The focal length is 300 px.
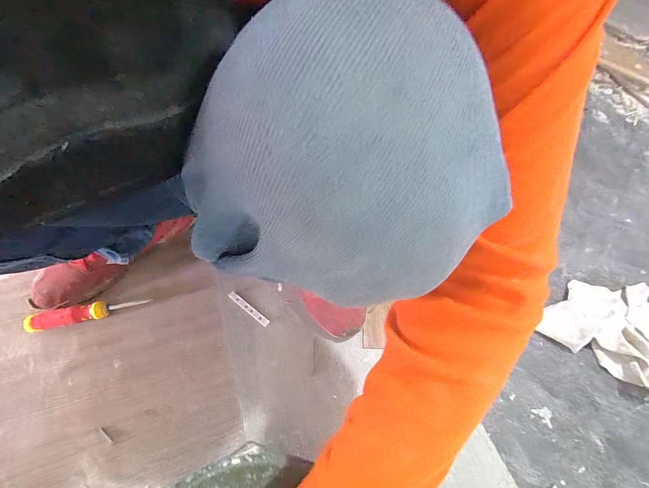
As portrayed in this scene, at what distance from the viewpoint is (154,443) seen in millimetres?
386

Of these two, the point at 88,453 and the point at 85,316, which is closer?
the point at 88,453

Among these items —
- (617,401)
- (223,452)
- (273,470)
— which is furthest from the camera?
(617,401)

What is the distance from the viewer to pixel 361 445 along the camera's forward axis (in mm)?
213

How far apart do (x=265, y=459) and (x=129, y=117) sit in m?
0.321

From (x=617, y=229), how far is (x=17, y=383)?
1067 mm

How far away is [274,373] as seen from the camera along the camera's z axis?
1.435 feet

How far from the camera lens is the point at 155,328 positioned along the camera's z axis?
463 mm

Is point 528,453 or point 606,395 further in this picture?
point 606,395

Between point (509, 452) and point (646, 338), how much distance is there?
0.291m

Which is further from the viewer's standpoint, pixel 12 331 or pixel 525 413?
pixel 12 331

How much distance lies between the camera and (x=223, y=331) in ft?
1.541

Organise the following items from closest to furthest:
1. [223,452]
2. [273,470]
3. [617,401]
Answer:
1. [273,470]
2. [223,452]
3. [617,401]

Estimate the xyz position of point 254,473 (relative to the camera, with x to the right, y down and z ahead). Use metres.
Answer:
(-0.069, 0.224, 0.290)

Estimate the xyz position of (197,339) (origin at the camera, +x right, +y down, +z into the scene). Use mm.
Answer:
(-197, 149, 461)

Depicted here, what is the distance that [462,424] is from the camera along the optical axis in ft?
0.640

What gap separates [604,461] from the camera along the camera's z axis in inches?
15.00

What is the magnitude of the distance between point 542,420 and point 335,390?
0.286 meters

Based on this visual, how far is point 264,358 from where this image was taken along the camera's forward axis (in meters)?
0.447

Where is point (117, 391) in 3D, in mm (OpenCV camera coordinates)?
(-289, 206, 416)

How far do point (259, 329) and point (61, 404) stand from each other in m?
0.277

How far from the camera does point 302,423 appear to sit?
405 mm

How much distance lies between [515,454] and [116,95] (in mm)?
538
